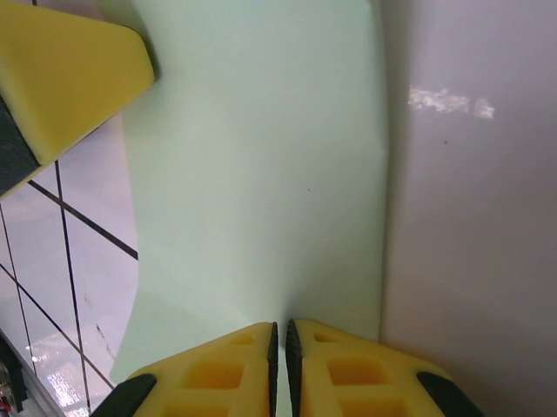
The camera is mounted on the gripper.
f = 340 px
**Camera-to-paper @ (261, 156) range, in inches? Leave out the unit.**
3.4

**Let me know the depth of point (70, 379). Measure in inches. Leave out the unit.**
9.4

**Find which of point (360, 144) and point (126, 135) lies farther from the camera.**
point (126, 135)

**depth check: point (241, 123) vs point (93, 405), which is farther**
point (93, 405)

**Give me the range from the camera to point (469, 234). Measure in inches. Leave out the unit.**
2.4

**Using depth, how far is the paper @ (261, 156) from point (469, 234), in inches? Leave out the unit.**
1.9

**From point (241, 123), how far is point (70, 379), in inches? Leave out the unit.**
9.8

